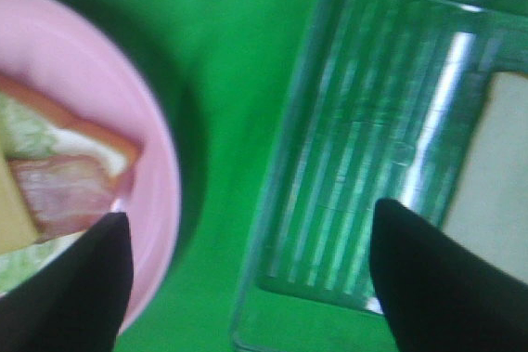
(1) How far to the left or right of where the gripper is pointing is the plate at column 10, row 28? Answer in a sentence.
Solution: Measured sideways from the fingers, the position of the plate at column 10, row 28 is 4.6 in to the left.
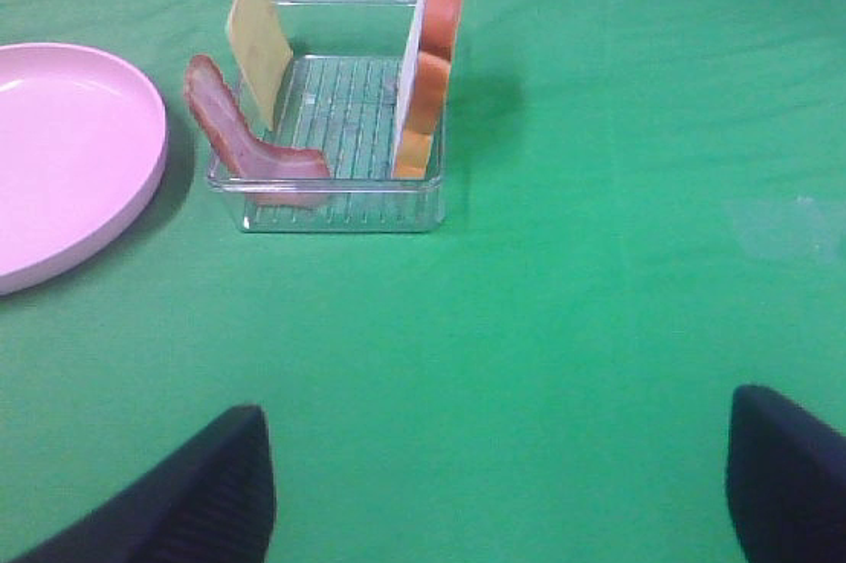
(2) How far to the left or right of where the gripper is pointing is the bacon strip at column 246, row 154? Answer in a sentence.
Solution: Measured sideways from the fingers, the position of the bacon strip at column 246, row 154 is 5.5 in to the left.
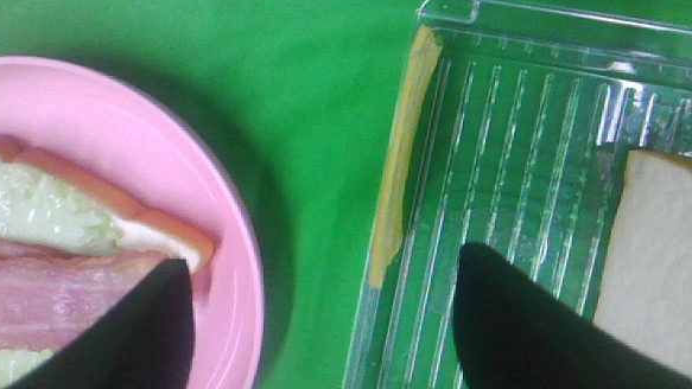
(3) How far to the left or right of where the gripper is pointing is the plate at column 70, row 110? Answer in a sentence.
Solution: Measured sideways from the fingers, the position of the plate at column 70, row 110 is 4.3 in to the left.
